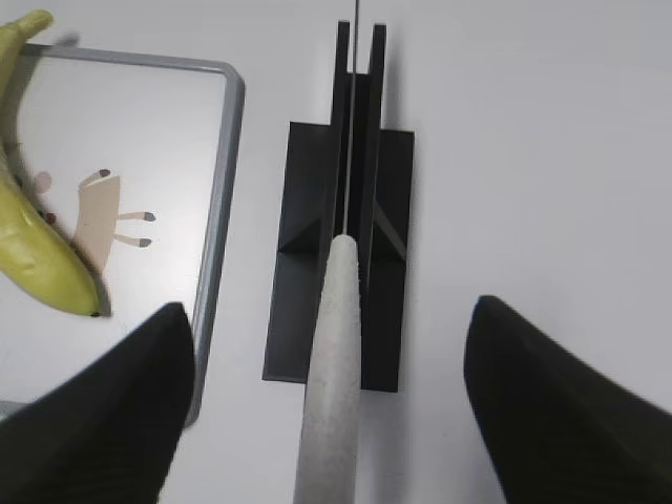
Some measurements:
What is the direct line distance between the stand seen at <337, 210> and point <167, 37>? Use a full sentence.
A string stretched from the stand seen at <337, 210> to point <167, 37> would measure 21 centimeters.
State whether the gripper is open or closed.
Open
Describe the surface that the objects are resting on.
The objects are on a plain, light grey or white flat surface.
Between point <189, 399> and the stand seen at <337, 210>, what's closest to the camera? Use a full sentence.
Of point <189, 399> and the stand seen at <337, 210>, nearest the camera position is point <189, 399>.
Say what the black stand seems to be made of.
Black plastic
Please verify whether the lens is less than 20 centimeters from the spot seen at <334, 358>.
Yes.
